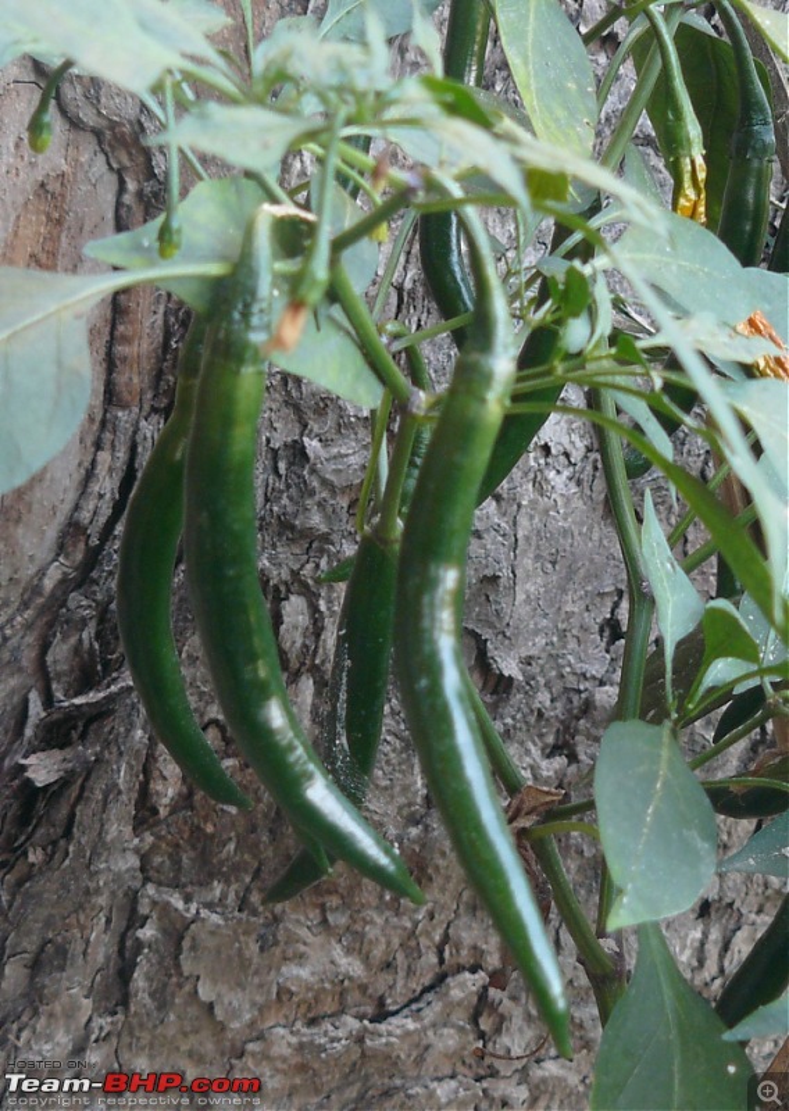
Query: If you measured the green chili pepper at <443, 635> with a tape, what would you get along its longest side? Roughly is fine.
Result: 0.12 m
